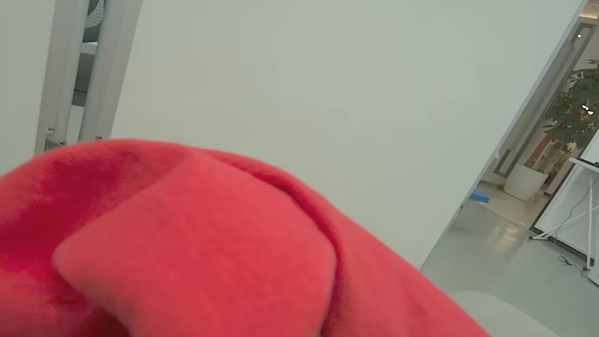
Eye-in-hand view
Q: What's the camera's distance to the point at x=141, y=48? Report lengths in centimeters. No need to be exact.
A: about 46 cm
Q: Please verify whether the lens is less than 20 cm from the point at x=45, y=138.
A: no
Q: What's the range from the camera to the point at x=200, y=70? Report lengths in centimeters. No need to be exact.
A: about 52 cm
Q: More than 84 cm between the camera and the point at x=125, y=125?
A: no
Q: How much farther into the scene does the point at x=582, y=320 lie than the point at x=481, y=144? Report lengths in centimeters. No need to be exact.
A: about 134 cm
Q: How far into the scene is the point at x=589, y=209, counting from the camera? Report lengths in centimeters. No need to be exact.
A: about 351 cm
